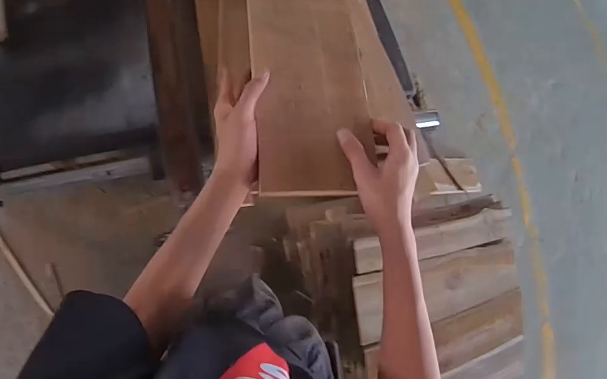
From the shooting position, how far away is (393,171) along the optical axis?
0.43 metres

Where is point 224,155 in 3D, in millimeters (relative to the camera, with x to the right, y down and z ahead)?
(-88, -38, 435)

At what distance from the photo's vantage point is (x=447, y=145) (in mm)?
1700

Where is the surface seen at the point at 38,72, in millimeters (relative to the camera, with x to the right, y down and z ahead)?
(-499, -228, 607)

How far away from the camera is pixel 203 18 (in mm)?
638

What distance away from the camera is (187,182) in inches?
23.71

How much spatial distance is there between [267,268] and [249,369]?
1114mm

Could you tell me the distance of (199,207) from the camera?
41.9 cm

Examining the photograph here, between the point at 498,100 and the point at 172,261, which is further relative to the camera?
the point at 498,100

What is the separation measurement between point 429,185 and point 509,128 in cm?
65.9

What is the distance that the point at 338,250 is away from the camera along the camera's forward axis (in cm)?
98.5

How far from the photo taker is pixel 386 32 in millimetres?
743

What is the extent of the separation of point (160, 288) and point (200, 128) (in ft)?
0.98

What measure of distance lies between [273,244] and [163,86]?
0.92 m

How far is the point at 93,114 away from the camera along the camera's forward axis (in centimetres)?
60.8

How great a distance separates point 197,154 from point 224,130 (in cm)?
18.0

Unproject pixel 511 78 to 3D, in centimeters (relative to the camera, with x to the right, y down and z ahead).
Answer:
(117.5, -58.3, 190.9)

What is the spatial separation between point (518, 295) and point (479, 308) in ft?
0.45

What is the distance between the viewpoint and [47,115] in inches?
23.76
